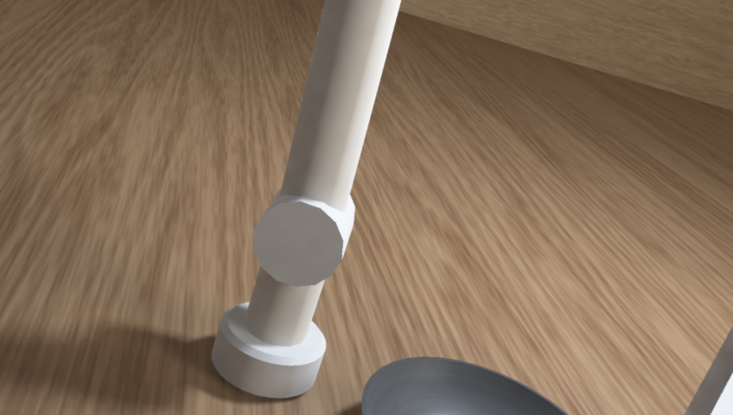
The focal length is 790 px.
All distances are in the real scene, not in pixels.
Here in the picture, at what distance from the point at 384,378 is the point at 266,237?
5.27 inches

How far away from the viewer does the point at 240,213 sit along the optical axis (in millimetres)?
806

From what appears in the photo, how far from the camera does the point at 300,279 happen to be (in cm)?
50.8

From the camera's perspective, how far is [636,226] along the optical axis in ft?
3.98

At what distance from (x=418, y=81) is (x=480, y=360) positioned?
113.9 centimetres

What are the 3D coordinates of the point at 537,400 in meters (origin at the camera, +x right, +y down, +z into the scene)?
(0.126, 0.142, 0.581)

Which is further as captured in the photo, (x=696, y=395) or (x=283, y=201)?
(x=283, y=201)

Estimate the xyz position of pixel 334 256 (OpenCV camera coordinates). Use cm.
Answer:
(-2.1, 3.1, 50.0)

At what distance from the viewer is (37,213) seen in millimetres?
675

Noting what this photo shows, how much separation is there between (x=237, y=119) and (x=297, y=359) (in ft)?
2.01

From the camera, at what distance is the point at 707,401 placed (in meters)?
0.36

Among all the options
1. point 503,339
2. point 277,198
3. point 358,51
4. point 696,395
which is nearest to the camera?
point 696,395

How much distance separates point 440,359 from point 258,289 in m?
0.15

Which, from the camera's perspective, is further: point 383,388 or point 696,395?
point 383,388

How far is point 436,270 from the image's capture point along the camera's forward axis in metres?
0.83

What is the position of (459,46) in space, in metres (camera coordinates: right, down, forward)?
(0.293, -0.508, 2.481)

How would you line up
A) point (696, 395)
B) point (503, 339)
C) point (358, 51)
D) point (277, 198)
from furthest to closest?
point (503, 339) → point (277, 198) → point (358, 51) → point (696, 395)

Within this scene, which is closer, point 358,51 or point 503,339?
point 358,51

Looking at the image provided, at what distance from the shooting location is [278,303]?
52.6cm

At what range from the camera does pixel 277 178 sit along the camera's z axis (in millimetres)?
928

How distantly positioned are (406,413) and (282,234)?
16.1 centimetres

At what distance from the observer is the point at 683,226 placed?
4.273ft

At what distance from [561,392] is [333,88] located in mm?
355
